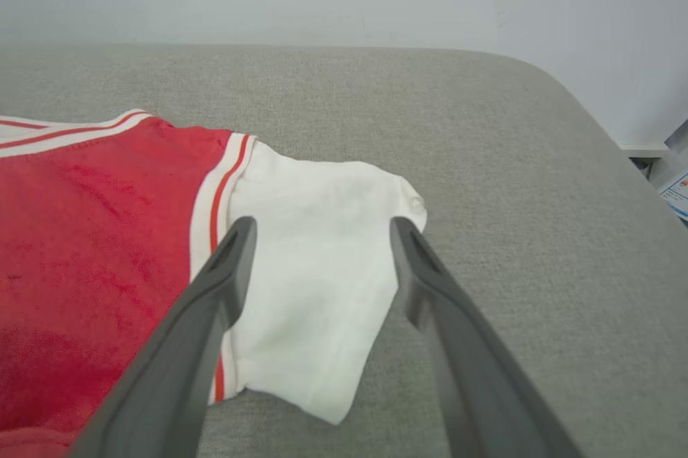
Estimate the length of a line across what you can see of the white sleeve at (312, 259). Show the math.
Physical size ≈ 13.1 cm
Opposite edges: (270, 393), (343, 163)
Size in the image = √((343 - 270)² + (393 - 163)²) = 241 px
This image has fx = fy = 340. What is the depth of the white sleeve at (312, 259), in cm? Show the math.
Distance from the camera = focal length · physical size / size in the image = 340 · 13.1 / 241 = 18.5 cm
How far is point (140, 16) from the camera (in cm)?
45.1
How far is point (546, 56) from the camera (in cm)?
53.5
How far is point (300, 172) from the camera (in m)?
0.207
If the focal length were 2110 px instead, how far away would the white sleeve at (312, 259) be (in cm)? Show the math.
Distance from the camera = focal length · physical size / size in the image = 2110 · 13.1 / 241 = 114.7 cm
